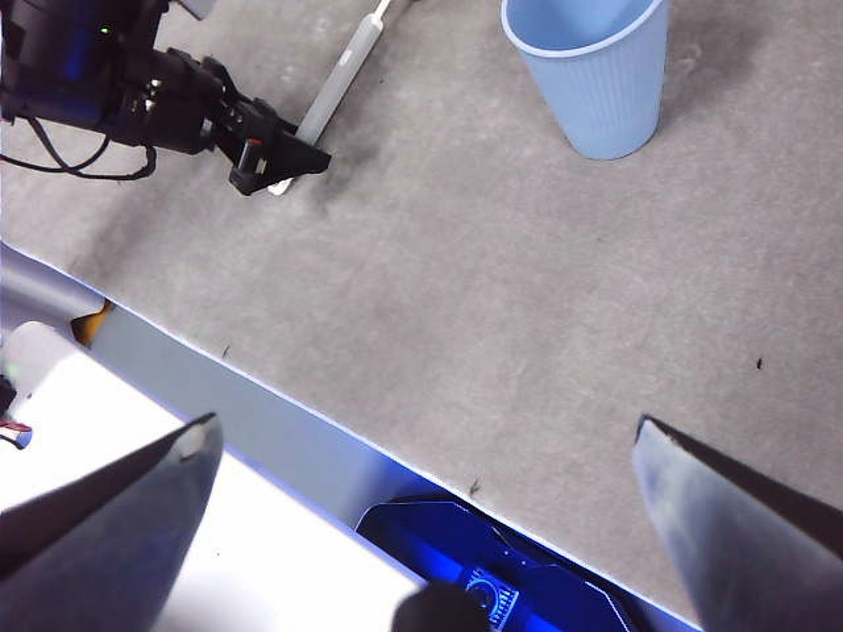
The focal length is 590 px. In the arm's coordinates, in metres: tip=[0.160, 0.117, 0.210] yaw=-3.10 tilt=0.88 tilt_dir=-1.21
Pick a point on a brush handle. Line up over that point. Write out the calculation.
Brush handle: pixel (340, 82)
Spot straight below the gripper: (570, 529)
Gap right in the image ≈ -0.150 m
Gap up in the image ≈ 0.348 m
Image right, in the arm's axes = (cos(yaw), sin(yaw)) = (cos(-3.10), sin(-3.10)) = (-0.999, -0.042)
Image up, in the arm's axes = (-sin(yaw), cos(yaw)) = (0.042, -0.999)
Move = gap right × image right + gap up × image up = -0.150 × (-0.999, -0.042) + 0.348 × (0.042, -0.999) = (0.164, -0.341) m
New position = tip + move = (0.160, 0.117) + (0.164, -0.341) = (0.324, -0.224) m
Length of the move = √(0.164² + (-0.341)²) = 0.378 m
Lined up already (within 0.02 m)? 0.378 ≥ 0.02, so no
